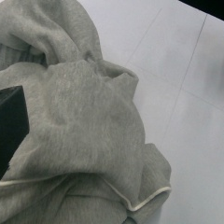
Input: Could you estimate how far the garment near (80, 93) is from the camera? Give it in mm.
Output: roughly 144 millimetres
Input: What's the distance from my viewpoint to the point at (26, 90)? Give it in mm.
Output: roughly 162 millimetres
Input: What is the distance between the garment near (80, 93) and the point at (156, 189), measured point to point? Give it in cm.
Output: roughly 10.2 centimetres
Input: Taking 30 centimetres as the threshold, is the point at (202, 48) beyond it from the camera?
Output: yes
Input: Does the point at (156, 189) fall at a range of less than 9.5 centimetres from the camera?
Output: no
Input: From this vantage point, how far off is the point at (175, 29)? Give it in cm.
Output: roughly 39.0 centimetres
